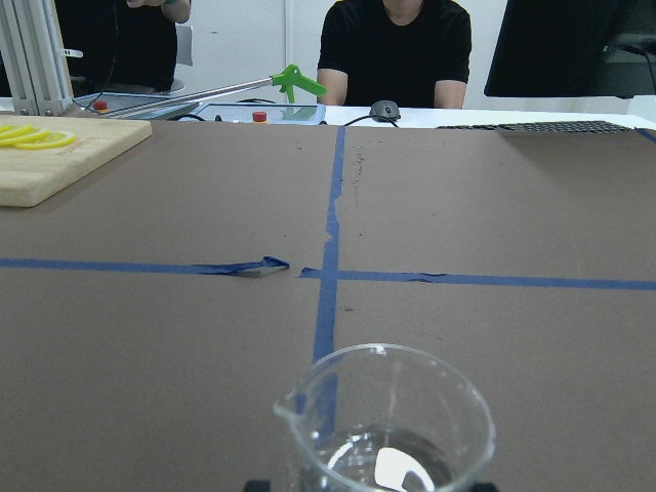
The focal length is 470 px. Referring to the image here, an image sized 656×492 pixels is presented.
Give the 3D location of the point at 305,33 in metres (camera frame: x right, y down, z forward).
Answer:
(-0.115, -1.048, 2.351)

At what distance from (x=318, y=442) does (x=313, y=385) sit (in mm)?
26

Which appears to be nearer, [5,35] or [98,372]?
[98,372]

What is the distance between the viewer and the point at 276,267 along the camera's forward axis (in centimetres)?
30.2

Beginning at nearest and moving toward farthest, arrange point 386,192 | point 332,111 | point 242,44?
point 386,192 → point 332,111 → point 242,44

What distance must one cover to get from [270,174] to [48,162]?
7.75 inches

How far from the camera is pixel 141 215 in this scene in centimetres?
36.8

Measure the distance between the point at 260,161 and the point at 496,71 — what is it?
38.8 centimetres

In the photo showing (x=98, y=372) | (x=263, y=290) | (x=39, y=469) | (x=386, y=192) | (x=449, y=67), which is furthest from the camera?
(x=449, y=67)

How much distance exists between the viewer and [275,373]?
216 mm

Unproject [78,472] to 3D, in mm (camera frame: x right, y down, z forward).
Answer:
(-89, 81, 168)

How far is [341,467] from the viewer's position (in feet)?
0.56

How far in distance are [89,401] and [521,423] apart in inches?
7.04

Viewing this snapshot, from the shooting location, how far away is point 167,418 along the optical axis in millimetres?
191

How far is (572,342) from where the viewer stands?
0.24 metres

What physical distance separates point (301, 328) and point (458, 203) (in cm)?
21.9

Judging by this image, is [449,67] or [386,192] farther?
[449,67]

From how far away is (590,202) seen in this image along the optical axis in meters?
0.42

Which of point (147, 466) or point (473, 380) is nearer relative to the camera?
point (147, 466)

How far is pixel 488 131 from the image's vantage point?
64.3cm

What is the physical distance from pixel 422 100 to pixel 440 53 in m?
0.14

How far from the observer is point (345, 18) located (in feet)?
4.57

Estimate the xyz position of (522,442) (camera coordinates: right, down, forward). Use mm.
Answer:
(75, 77, 185)
